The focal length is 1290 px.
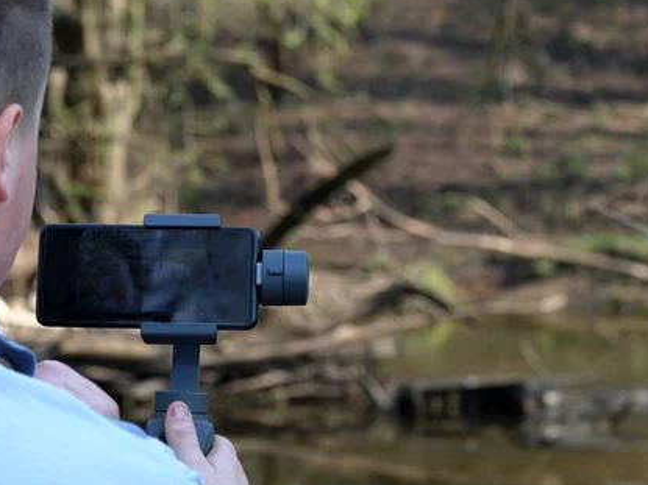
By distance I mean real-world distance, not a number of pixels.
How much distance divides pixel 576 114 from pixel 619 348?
7991 mm

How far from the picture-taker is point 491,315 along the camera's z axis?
11895 millimetres

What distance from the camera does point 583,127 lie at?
58.9 feet

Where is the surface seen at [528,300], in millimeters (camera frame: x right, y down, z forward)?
(1466, 414, 9228)

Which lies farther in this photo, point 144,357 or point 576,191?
point 576,191

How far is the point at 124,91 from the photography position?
956 cm

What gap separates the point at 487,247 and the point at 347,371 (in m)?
1.32

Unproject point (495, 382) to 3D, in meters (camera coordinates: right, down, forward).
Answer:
(1.16, 0.95, 8.67)

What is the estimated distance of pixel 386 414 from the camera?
28.3 feet

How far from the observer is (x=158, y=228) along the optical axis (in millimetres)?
1329

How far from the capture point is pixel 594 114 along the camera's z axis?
18329 mm

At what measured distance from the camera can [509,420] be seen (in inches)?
335

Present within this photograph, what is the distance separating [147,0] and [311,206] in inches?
156

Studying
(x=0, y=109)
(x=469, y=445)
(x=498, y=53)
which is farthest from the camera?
(x=469, y=445)

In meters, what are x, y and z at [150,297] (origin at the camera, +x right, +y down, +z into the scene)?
(-0.18, 0.06, 1.33)

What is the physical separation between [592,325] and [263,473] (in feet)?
18.5

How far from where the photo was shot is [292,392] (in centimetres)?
876

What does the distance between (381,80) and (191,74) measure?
36.7 ft

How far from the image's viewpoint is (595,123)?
18030mm

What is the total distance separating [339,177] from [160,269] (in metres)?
5.20

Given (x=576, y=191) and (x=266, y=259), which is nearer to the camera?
(x=266, y=259)

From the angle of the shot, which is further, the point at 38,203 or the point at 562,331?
the point at 562,331

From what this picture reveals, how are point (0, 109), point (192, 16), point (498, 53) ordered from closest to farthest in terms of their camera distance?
point (0, 109), point (498, 53), point (192, 16)
